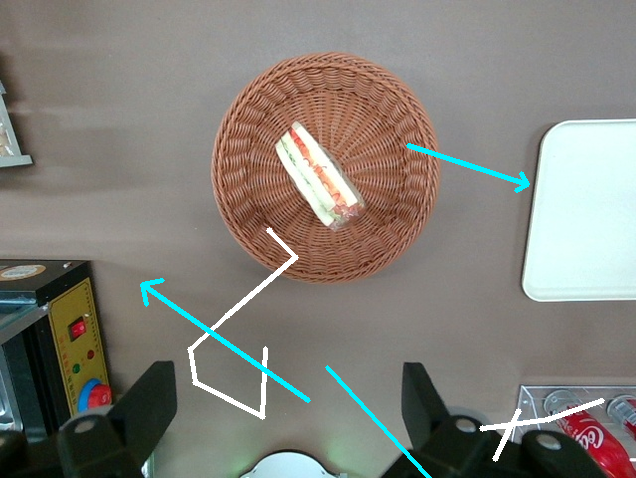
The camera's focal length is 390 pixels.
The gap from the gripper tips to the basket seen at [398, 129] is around 41.9cm.
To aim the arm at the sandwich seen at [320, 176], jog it 1.4cm to the right and 8.2cm up.
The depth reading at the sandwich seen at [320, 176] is 45.2cm.
